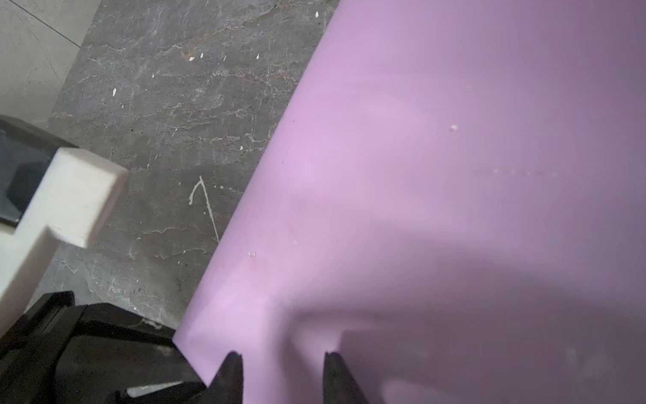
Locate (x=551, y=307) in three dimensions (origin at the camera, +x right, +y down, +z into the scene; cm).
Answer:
(5.6, 2.4, 8.0)

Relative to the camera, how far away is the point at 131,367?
0.350 feet

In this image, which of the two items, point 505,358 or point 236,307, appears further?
point 236,307

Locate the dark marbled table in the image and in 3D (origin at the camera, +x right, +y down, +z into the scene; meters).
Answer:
(179, 76), at (-0.151, -0.122, 0.281)

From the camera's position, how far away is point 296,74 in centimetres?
22.7

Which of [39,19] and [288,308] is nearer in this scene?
[288,308]

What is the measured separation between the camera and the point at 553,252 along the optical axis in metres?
0.08

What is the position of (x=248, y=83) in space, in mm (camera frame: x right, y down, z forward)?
(-67, -97, 244)

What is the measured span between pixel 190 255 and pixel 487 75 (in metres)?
0.22

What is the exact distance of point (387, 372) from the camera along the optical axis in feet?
0.30

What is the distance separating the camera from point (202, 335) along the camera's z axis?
121mm

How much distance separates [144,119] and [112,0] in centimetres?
23.7

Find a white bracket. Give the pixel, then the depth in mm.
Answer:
[69, 201], 88 mm

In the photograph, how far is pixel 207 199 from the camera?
0.23 meters

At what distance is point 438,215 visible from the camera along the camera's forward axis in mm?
93

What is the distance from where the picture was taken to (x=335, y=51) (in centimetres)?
12.1

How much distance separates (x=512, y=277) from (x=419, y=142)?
44 millimetres

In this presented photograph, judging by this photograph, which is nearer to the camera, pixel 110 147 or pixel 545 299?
pixel 545 299

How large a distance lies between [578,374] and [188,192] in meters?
0.25
